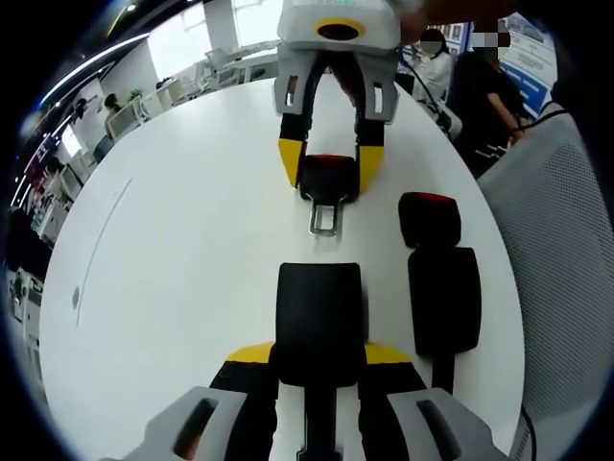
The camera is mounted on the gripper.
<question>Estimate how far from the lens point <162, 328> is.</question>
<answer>~0.132 metres</answer>
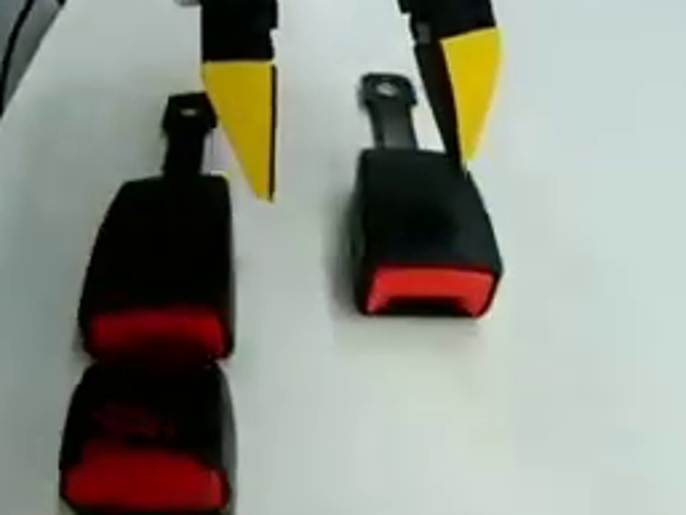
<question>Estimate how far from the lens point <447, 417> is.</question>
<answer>~0.193 metres</answer>
